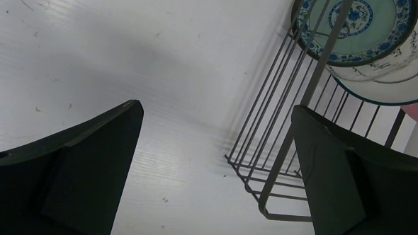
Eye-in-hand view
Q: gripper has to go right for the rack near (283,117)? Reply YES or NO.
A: YES
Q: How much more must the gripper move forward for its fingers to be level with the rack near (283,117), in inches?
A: approximately 6 in
